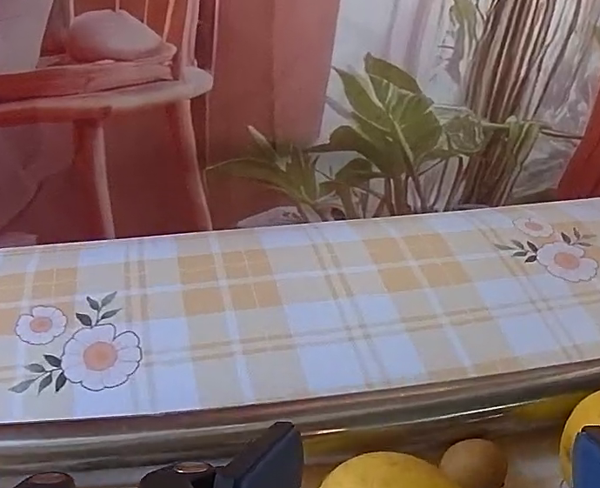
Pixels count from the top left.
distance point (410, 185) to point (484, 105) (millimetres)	119
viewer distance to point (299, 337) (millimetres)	313
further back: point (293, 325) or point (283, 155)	point (283, 155)
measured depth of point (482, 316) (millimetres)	332
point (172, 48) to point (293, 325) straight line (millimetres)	358
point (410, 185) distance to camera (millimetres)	697
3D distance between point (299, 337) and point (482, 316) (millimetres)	98
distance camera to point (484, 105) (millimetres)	641
